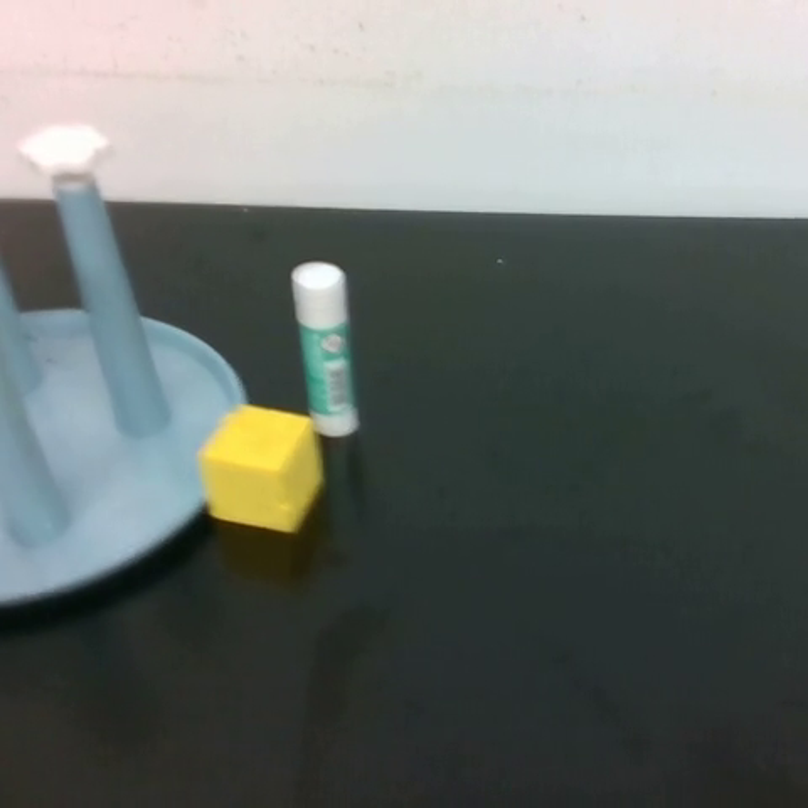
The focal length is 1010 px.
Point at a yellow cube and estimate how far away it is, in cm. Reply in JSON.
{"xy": [260, 462], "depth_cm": 35.6}
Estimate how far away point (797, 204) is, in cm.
57.5
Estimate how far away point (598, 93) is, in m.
0.529
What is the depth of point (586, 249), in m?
0.532
